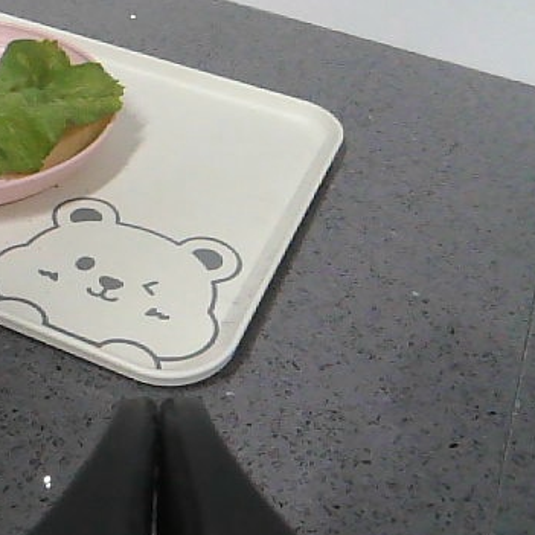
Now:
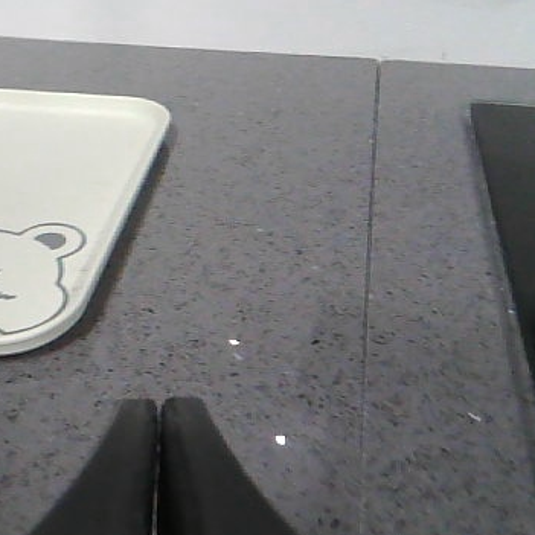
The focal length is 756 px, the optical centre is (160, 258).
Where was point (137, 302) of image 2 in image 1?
[283, 351]
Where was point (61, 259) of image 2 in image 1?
[216, 284]
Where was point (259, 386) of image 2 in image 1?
[390, 483]
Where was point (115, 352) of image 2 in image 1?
[255, 405]
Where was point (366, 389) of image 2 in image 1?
[496, 515]
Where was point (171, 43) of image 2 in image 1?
[355, 32]
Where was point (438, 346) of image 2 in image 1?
out of view
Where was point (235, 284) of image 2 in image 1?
[382, 354]
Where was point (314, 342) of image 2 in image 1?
[452, 445]
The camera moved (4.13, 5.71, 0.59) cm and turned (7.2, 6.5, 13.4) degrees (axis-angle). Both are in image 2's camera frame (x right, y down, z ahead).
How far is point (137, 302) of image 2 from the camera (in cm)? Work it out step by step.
Match in image 1: (283, 351)
Lens distortion: small
Corrected for the turn = (283, 351) rotated by (-7.2, -6.5, -13.4) degrees = (228, 425)
Parallax in y = 425 - 302 = 123 px
Pixels from centre = 425 - 258 = 167 px
Depth = (focal length * move down - pixels from centre * move ahead) / parallax = (756 * 5.71 - 167 * 0.59) / 123 = (4316.76 - 98.53) / 123 = 4218.23 / 123 = 34.3 cm
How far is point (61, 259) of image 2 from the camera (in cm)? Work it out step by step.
Match in image 1: (216, 284)
Lens distortion: small
Corrected for the turn = (216, 284) rotated by (-7.2, -6.5, -13.4) degrees = (147, 375)
Parallax in y = 375 - 259 = 116 px
Pixels from centre = 375 - 258 = 117 px
Depth = (focal length * move down - pixels from centre * move ahead) / parallax = (756 * 5.71 - 117 * 0.59) / 116 = (4316.76 - 69.03) / 116 = 4247.73 / 116 = 36.6 cm
